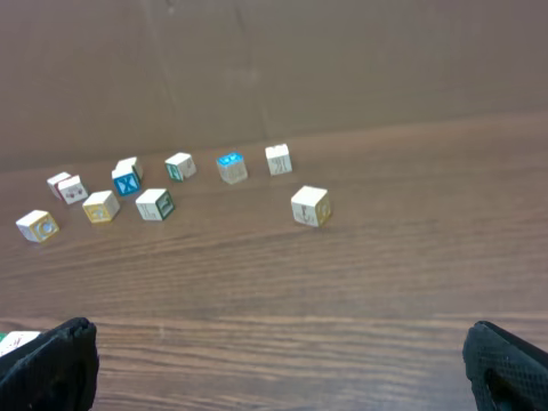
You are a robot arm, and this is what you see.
* **point (16, 375) depth (from camera):** 2.7 inches.
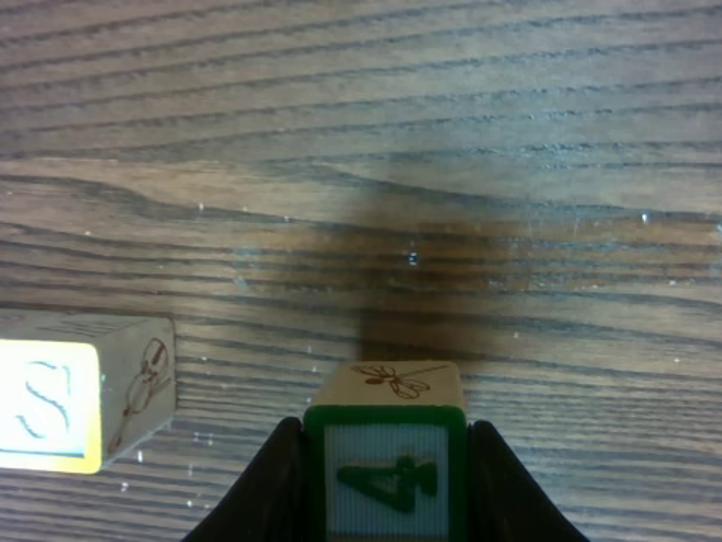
* **point (200, 65) depth (from camera):** 5.3 inches.
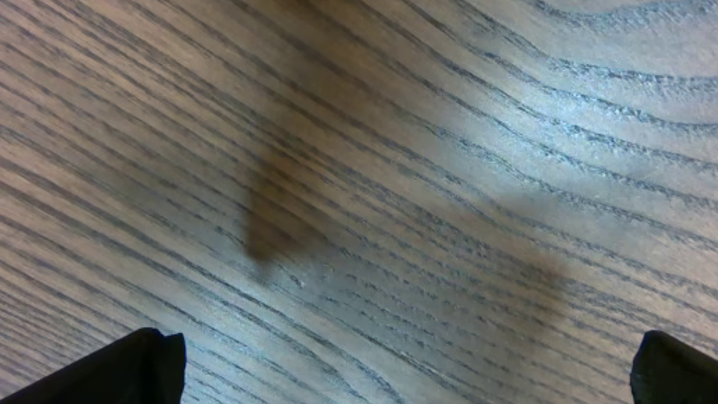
* **point (686, 208) depth (from camera):** 4.4 inches.
